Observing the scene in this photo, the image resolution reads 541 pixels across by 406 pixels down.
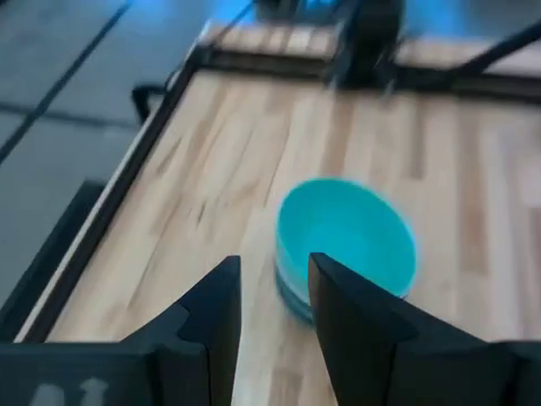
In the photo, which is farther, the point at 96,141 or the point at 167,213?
the point at 96,141

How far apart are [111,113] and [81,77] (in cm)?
46.3

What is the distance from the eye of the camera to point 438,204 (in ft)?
1.963

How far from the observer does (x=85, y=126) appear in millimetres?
1968

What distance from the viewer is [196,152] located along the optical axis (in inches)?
26.68

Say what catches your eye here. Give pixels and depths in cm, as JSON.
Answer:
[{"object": "bright cyan bowl", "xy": [346, 239], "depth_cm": 44.5}]

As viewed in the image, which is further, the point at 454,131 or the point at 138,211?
the point at 454,131

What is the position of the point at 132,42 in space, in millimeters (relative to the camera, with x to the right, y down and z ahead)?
(-948, -1101, 2426)

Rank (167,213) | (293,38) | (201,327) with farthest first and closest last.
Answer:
(293,38) → (167,213) → (201,327)

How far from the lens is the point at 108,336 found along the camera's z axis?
48.7cm

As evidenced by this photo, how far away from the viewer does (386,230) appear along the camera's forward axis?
0.425 meters

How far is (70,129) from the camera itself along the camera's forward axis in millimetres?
1968

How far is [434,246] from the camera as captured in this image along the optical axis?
557 millimetres

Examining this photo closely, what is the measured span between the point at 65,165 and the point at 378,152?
1706mm

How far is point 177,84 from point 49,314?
0.509 meters

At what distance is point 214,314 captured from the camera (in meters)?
0.067

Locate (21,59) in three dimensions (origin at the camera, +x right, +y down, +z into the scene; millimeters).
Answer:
(-1731, -1002, 2387)

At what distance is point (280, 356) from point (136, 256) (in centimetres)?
26.4
